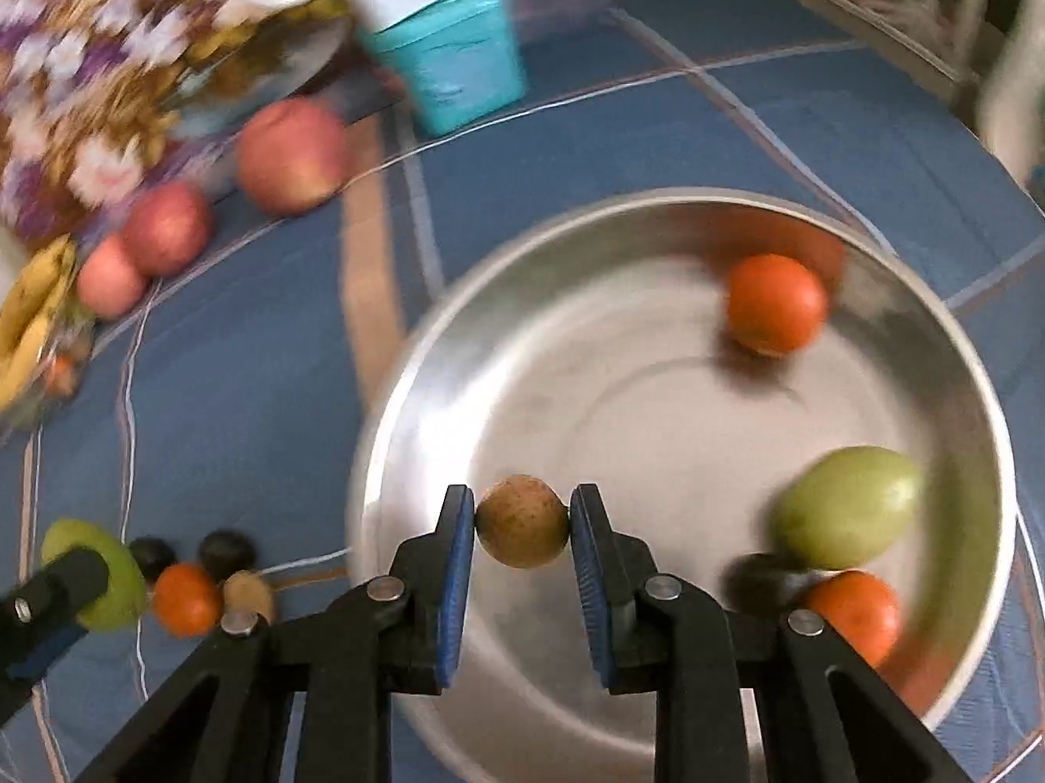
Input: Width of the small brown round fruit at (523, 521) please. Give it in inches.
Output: 1 in.
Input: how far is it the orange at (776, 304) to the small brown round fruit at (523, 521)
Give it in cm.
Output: 11 cm.
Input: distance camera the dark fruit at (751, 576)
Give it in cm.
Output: 12 cm.
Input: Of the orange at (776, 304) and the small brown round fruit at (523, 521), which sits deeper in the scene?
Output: The orange.
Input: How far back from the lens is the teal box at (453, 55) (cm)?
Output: 23 cm.
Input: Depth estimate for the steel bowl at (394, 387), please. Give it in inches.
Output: 6 in.
